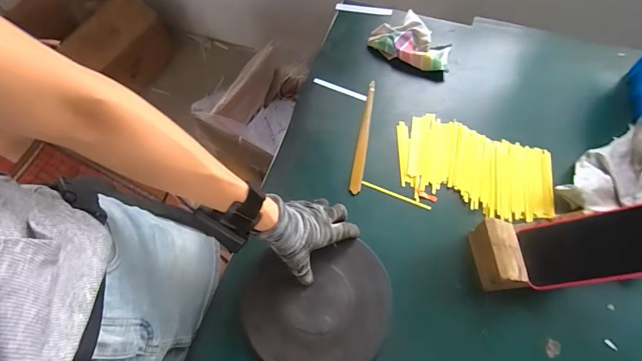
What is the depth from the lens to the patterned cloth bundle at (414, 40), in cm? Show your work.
Edges: (380, 25), (447, 69)
Actual size across the view: about 14.6 cm
Size in the image = sqrt((447 - 380)^2 + (69 - 25)^2) = 80 px
Focal length: about 380 px
Distance = focal length * actual size / size in the image = 380 * 14.6 / 80 = 69.3 cm
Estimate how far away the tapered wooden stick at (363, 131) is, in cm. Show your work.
Edges: (371, 80), (354, 194)
Actual size across the view: about 19.0 cm
Size in the image = sqrt((371 - 354)^2 + (194 - 80)^2) = 115 px
Distance = focal length * actual size / size in the image = 380 * 19.0 / 115 = 62.8 cm
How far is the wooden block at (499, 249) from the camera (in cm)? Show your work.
Edges: (487, 217), (507, 289)
Actual size across the view: about 9.9 cm
Size in the image = sqrt((507 - 487)^2 + (289 - 217)^2) = 75 px
Distance = focal length * actual size / size in the image = 380 * 9.9 / 75 = 50.2 cm
